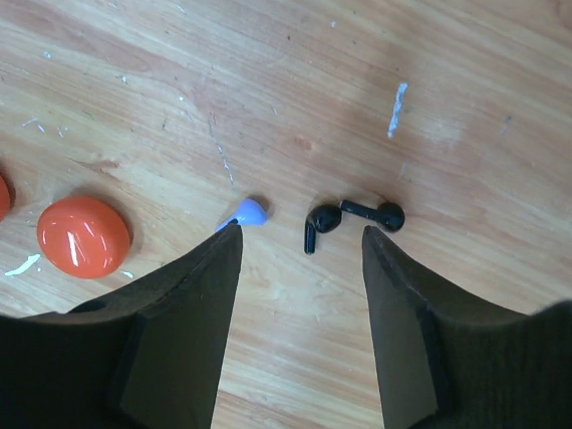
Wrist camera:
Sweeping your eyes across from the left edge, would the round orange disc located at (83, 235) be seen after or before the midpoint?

before

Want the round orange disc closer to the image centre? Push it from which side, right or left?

left

